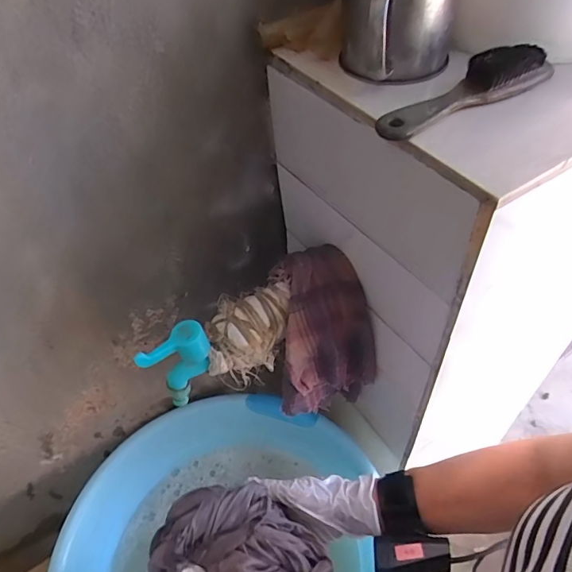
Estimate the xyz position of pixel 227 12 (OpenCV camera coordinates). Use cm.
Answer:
(-4.9, -23.1, 40.2)

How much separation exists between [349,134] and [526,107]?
0.135m

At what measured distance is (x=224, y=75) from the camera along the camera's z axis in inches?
17.01

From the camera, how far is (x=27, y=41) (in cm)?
34.9

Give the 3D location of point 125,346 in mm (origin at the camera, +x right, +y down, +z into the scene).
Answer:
(-200, 77, 585)

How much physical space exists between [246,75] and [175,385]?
0.304m

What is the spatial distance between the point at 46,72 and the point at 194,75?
11.7cm

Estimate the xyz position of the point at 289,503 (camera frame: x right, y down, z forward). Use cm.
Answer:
(0.4, 21.7, 45.0)

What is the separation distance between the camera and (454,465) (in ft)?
1.399

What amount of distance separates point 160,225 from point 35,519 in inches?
20.80

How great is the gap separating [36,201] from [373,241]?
0.305 meters

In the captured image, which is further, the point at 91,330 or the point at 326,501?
the point at 91,330

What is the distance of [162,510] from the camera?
28.22 inches

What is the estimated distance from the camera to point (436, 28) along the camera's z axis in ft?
1.154

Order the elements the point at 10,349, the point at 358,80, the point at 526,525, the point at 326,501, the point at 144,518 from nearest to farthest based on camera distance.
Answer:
1. the point at 526,525
2. the point at 358,80
3. the point at 326,501
4. the point at 10,349
5. the point at 144,518

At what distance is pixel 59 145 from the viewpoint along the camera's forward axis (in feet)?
1.335

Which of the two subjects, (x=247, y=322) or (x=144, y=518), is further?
(x=144, y=518)

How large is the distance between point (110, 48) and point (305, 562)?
1.488ft

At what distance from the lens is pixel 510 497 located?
0.390 metres

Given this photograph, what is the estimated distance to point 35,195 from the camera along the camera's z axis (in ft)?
1.384

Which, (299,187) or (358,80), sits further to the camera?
(299,187)

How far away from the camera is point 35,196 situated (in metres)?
0.423

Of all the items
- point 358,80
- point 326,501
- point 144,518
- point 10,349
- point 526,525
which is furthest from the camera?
point 144,518
